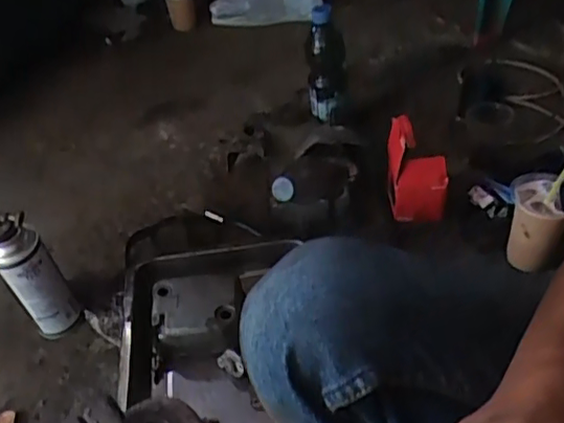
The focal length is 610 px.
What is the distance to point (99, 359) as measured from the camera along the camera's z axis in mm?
798

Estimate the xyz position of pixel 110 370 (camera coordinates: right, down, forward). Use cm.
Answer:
(-22.4, 20.7, 78.6)

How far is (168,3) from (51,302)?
74.7 cm

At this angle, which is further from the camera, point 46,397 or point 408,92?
point 408,92

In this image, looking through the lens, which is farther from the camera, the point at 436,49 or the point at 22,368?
the point at 436,49

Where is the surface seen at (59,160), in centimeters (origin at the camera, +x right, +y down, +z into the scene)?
(-40.2, -9.1, 109.8)

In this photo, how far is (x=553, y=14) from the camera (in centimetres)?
125.3

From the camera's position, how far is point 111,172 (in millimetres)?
1108

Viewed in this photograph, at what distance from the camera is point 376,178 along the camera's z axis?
0.93m

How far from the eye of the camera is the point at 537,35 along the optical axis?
1.25m

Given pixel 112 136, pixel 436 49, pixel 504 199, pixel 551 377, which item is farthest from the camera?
pixel 436 49

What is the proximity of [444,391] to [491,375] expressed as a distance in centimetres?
2.8

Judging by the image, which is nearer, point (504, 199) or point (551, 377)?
point (551, 377)

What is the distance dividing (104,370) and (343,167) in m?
0.44

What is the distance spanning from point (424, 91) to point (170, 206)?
52.4 cm

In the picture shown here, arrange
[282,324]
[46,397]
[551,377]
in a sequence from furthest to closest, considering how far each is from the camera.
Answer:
[46,397] > [282,324] > [551,377]

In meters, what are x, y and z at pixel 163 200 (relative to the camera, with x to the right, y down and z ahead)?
(-0.190, -0.018, 0.983)

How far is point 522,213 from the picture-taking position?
2.621ft

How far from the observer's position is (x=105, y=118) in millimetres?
1128

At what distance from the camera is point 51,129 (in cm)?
111.5

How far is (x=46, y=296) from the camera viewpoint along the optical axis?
2.527 ft

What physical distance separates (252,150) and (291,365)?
2.229 ft

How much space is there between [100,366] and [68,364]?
46 mm
